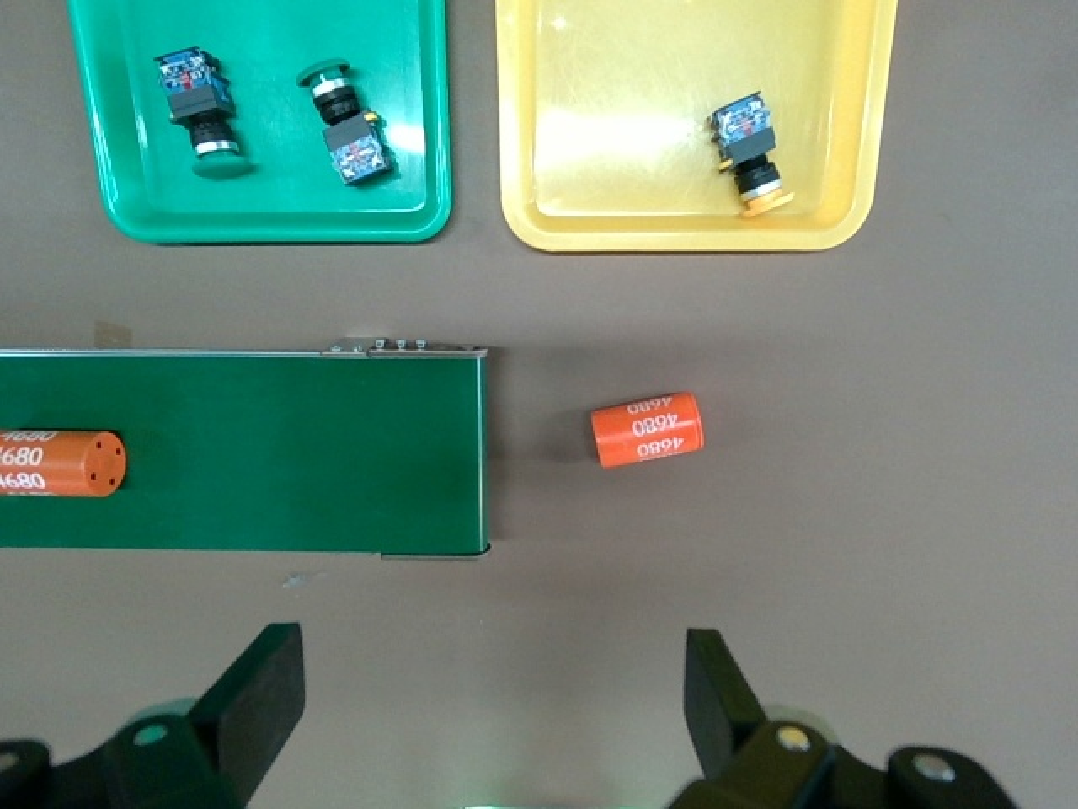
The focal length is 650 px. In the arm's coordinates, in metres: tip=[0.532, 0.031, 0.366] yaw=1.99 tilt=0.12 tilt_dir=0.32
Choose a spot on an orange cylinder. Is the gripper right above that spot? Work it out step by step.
Orange cylinder: pixel (42, 462)
Spot straight below the gripper: (530, 372)
Offset right in the image: about -0.333 m
Offset up in the image: about -0.042 m
Image right, in the arm's axes = (cos(yaw), sin(yaw)) = (cos(1.99), sin(1.99)) = (-0.407, 0.913)
Image up, in the arm's axes = (-sin(yaw), cos(yaw)) = (-0.913, -0.407)
Move = offset right * image right + offset up * image up = -0.333 * (-0.407, 0.913) + (-0.042) * (-0.913, -0.407) = (0.174, -0.287) m
Goal = tip + move = (0.532, 0.031) + (0.174, -0.287) = (0.706, -0.256) m
Distance to move = sqrt(0.174^2 + (-0.287)^2) = 0.336 m
Lined up (within 0.02 m)? 0.336 >= 0.02, so no
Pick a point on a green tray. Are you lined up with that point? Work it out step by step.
Green tray: pixel (293, 198)
Spot straight below the gripper: (530, 372)
Offset right in the image: about -0.178 m
Offset up in the image: about 0.136 m
Image right, in the arm's axes = (cos(yaw), sin(yaw)) = (cos(1.99), sin(1.99)) = (-0.407, 0.913)
Image up, in the arm's axes = (-sin(yaw), cos(yaw)) = (-0.913, -0.407)
Move = offset right * image right + offset up * image up = -0.178 * (-0.407, 0.913) + 0.136 * (-0.913, -0.407) = (-0.052, -0.218) m
Goal = tip + move = (0.532, 0.031) + (-0.052, -0.218) = (0.480, -0.187) m
Distance to move = sqrt((-0.052)^2 + (-0.218)^2) = 0.224 m
Lined up (within 0.02 m)? 0.224 >= 0.02, so no
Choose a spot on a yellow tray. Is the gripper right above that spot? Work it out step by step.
Yellow tray: pixel (612, 85)
Spot straight below the gripper: (530, 372)
Offset right in the image: about 0.061 m
Offset up in the image: about 0.211 m
Image right, in the arm's axes = (cos(yaw), sin(yaw)) = (cos(1.99), sin(1.99)) = (-0.407, 0.913)
Image up, in the arm's axes = (-sin(yaw), cos(yaw)) = (-0.913, -0.407)
Move = offset right * image right + offset up * image up = 0.061 * (-0.407, 0.913) + 0.211 * (-0.913, -0.407) = (-0.217, -0.030) m
Goal = tip + move = (0.532, 0.031) + (-0.217, -0.030) = (0.315, 0.001) m
Distance to move = sqrt((-0.217)^2 + (-0.030)^2) = 0.219 m
Lined up (within 0.02 m)? 0.219 >= 0.02, so no
